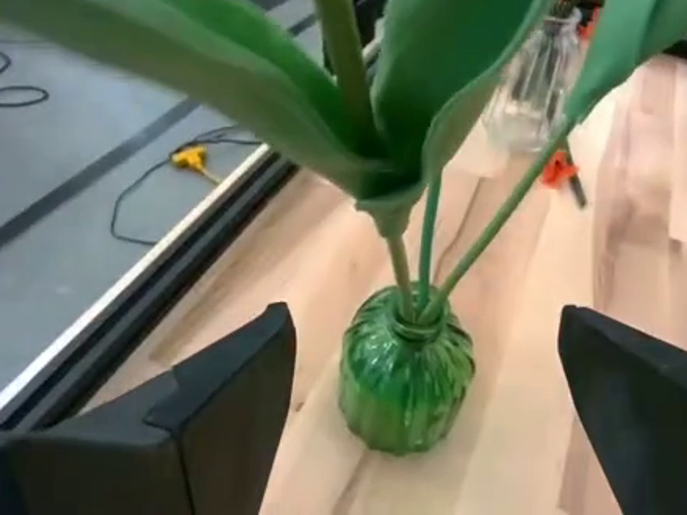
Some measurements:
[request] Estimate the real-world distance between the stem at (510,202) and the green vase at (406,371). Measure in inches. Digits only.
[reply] 3.4
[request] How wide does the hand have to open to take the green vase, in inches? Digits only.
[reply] 2.3
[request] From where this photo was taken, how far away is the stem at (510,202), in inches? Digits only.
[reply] 7.2
